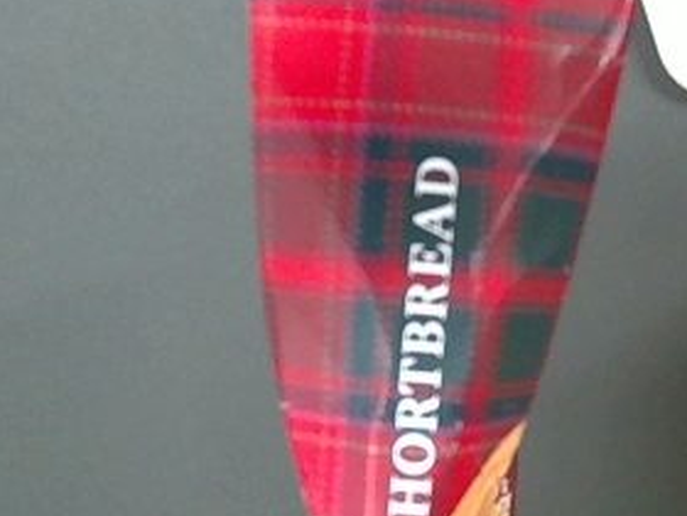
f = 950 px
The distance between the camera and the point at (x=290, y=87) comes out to 4.2 inches.
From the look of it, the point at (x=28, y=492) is 23.5 inches from the camera.
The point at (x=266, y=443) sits 22.8 inches from the camera.
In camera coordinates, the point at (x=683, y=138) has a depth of 20.2 inches.
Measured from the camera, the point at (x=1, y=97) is 21.1 inches away.
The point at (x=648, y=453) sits 22.2 inches from the camera.
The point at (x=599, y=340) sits 21.5 inches from the camera.
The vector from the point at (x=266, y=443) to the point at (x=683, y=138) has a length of 11.9 inches.
